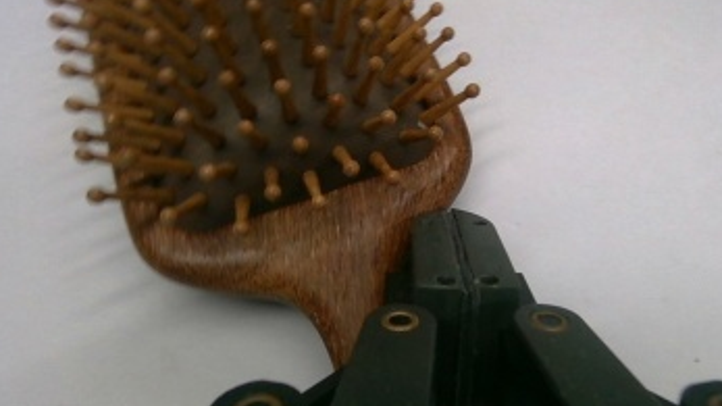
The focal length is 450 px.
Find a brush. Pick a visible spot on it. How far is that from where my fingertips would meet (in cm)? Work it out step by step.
Where the fingertips would meet: pixel (440, 252), depth ≈ 11.4 cm
Brush: pixel (279, 142), depth ≈ 8.9 cm
Forward = object depth − fingertip depth = 8.9 − 11.4 = -2.5 cm
Right of the fingertips ≈ -3.4 cm
Down from the fingertips ≈ -2.3 cm
Total distance = √(forward² + right² + down²) = √((-2.5)² + (-3.4)² + (-2.3)²) = 4.8 cm
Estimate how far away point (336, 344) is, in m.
0.083
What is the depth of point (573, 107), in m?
0.133
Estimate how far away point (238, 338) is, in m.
0.107
